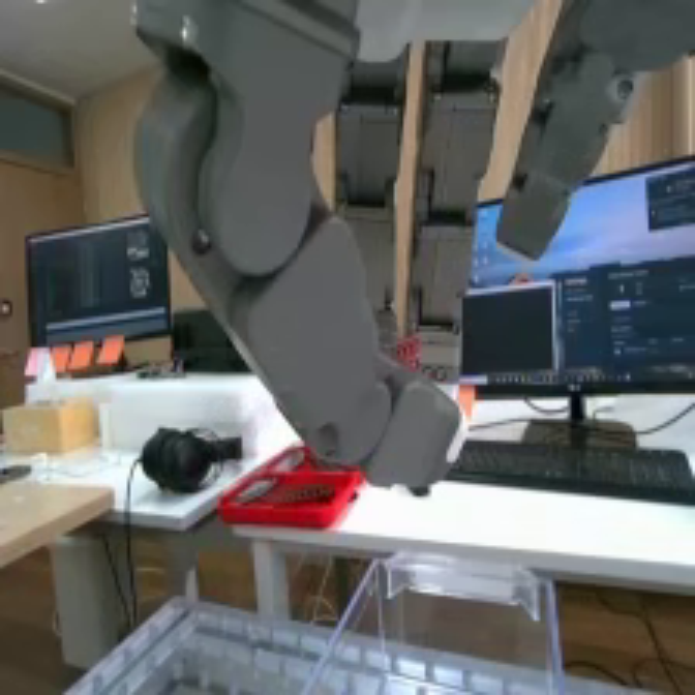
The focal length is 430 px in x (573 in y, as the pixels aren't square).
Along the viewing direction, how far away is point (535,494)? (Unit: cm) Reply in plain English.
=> Roughly 66.3 cm from the viewpoint.
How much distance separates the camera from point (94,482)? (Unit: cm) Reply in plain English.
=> 94.4 cm, roughly.
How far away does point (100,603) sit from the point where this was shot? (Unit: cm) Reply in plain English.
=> Point (100,603) sits about 152.6 cm away.
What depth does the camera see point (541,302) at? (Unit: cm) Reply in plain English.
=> Its depth is about 87.6 cm.
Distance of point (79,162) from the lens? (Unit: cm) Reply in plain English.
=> 407.2 cm, roughly.
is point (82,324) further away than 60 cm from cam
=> Yes
